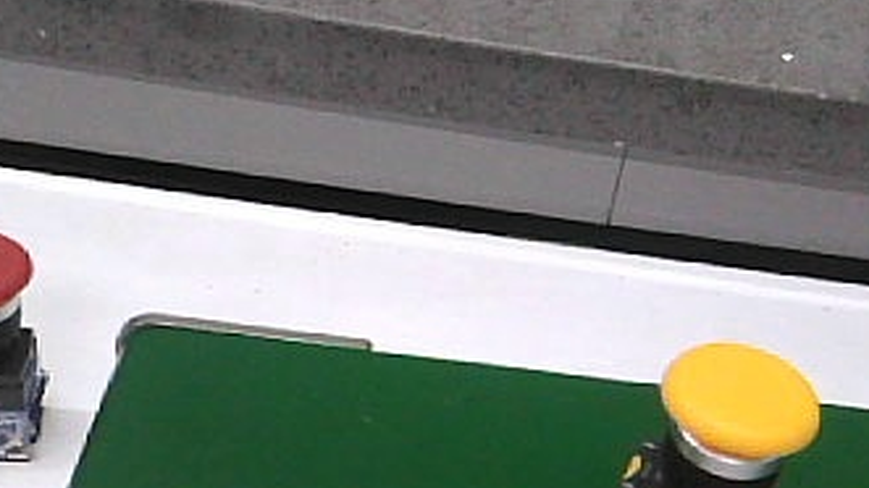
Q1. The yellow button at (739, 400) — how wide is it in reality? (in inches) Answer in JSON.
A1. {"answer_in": 1.5}

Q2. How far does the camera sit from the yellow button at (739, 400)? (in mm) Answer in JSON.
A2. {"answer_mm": 313}

